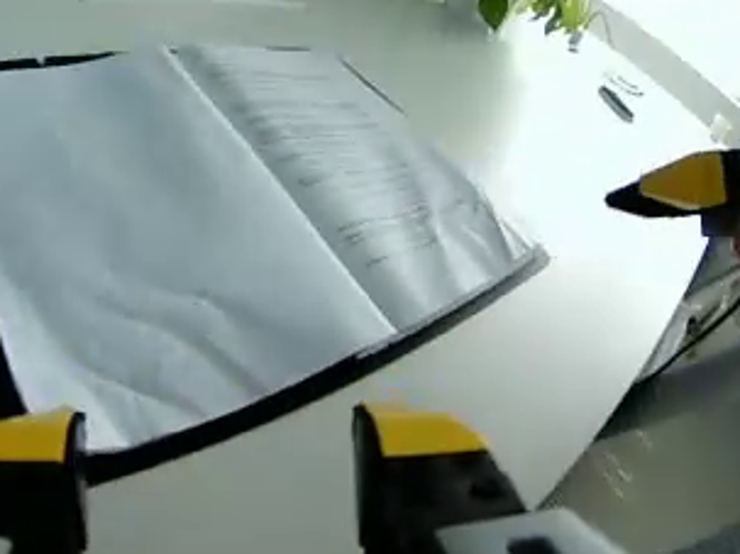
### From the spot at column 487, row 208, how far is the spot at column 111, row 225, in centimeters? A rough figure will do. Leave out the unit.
27

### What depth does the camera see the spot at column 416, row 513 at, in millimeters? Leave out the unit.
82

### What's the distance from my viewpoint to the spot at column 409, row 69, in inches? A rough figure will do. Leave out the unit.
23

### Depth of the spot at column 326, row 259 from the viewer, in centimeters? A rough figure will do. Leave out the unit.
29

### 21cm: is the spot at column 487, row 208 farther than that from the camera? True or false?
True.

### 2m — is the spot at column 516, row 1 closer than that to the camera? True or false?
True.

